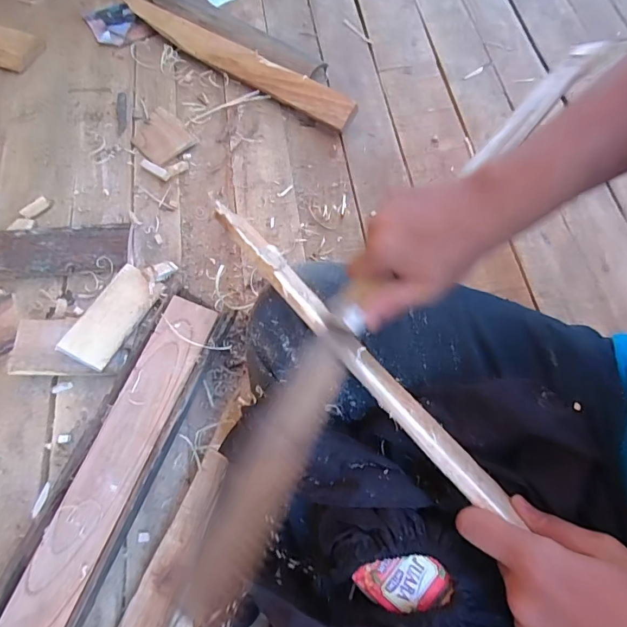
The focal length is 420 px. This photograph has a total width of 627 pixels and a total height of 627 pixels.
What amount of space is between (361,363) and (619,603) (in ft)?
0.595

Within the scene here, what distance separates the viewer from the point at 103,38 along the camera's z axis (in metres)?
0.786

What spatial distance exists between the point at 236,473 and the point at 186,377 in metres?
0.120

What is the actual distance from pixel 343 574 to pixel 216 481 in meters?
0.205

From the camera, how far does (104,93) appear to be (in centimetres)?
73.8

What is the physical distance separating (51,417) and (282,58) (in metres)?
0.662

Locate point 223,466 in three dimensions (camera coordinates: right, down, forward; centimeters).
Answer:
(-10.1, 17.1, 46.5)

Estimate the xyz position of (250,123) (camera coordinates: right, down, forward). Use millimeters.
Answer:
(-107, -320, 696)

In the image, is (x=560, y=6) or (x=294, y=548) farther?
(x=560, y=6)

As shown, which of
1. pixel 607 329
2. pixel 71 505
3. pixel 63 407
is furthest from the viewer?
pixel 607 329

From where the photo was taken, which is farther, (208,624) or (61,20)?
(61,20)

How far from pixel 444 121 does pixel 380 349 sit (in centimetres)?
52.0

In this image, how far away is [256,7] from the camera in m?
0.839

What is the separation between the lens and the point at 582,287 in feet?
1.916

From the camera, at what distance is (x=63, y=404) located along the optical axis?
20.14 inches

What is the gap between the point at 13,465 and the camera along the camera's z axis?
1.579 feet

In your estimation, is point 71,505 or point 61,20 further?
point 61,20

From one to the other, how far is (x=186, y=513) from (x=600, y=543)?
373 mm

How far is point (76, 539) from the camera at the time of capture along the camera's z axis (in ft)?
1.323

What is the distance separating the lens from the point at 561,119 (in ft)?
0.921

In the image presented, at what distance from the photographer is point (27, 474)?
0.478 m

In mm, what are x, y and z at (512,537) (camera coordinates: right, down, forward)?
(114, 129, 245)

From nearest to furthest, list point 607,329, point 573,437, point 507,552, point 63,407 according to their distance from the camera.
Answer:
point 507,552, point 573,437, point 63,407, point 607,329
